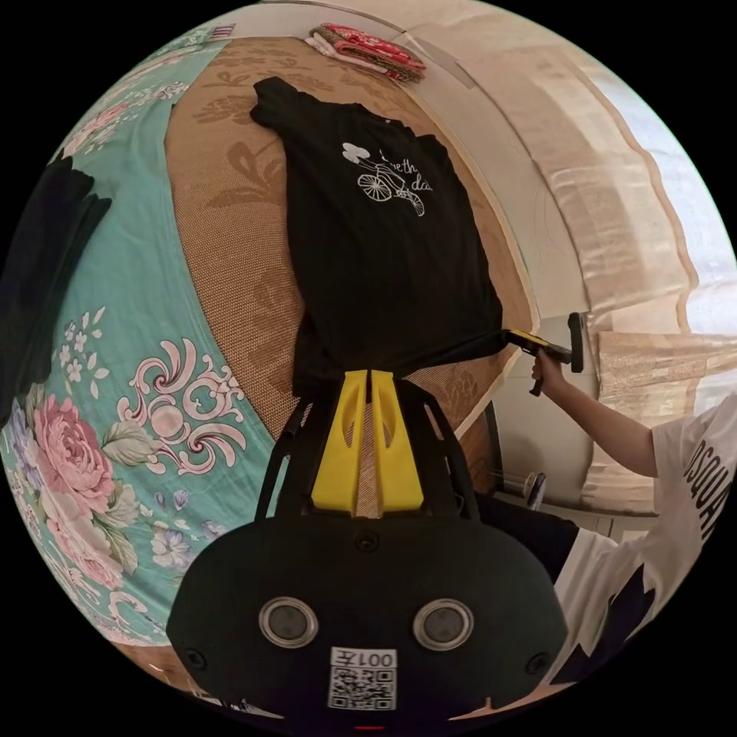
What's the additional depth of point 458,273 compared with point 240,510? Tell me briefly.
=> Around 0.203 m, I think.
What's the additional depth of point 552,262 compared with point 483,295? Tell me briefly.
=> Around 0.193 m, I think.
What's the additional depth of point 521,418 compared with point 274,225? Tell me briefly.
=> Around 1.024 m, I think.
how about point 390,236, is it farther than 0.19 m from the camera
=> yes
